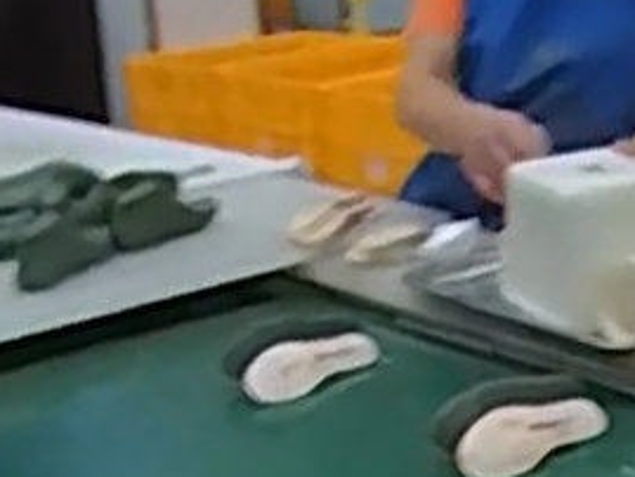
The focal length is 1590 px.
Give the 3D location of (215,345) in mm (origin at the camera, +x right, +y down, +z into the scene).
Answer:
(-122, 130, 1928)

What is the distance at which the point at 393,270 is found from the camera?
2.113 meters

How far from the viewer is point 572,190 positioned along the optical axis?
1818mm

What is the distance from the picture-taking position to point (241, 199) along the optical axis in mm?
2516

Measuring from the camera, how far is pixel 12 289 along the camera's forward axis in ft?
6.910

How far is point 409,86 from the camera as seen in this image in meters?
2.350

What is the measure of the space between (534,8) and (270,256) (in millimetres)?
508

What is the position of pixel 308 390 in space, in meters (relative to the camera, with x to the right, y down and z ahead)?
(-0.011, 0.173, 1.812)

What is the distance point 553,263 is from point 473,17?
52.0 cm

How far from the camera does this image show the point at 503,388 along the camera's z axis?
1601 millimetres

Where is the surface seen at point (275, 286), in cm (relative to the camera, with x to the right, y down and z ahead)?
(-5.6, 6.4, 212.4)

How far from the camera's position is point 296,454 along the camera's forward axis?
1861 mm

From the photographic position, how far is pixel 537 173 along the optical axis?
6.047ft

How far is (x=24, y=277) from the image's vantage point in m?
2.132
